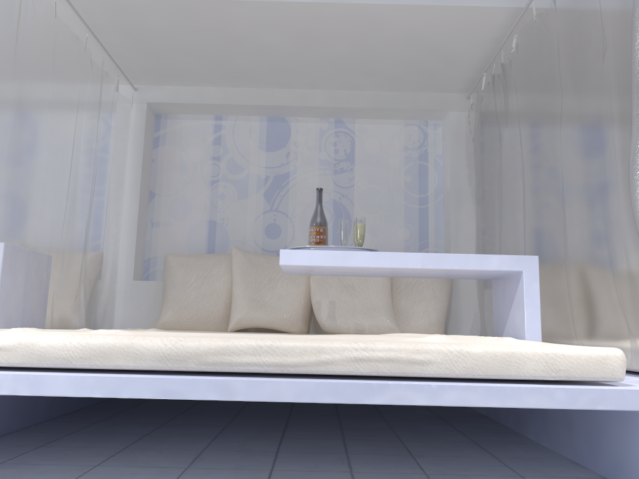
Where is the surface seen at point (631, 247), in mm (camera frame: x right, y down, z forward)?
(951, 24, 1686)

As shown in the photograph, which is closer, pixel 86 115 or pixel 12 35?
pixel 12 35

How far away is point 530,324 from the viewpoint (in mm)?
2231

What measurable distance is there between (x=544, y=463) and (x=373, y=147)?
2429 millimetres

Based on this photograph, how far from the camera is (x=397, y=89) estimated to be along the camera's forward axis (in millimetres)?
3644

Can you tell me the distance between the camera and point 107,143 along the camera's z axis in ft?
10.5

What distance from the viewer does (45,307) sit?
2.55 metres

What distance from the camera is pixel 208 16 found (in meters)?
2.84

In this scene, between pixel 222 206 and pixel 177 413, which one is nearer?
pixel 177 413

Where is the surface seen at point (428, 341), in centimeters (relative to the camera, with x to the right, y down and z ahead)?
(32, 30, 164)

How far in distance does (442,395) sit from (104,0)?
2.46m

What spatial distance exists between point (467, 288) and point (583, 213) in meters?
1.51

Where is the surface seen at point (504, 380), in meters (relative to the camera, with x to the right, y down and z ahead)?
(0.52, 0.40, 1.55)

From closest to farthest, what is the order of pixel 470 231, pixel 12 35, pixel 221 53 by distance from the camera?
pixel 12 35 < pixel 221 53 < pixel 470 231

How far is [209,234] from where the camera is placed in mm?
3725

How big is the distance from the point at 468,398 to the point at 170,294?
2.30 metres

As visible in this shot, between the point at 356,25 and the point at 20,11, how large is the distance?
156cm

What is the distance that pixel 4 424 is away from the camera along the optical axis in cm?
212

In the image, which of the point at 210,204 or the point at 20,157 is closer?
the point at 20,157

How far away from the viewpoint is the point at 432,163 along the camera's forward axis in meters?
3.81

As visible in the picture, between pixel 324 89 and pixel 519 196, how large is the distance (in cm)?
154

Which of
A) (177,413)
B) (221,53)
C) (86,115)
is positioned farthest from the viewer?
(221,53)

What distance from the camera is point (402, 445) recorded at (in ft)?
6.90
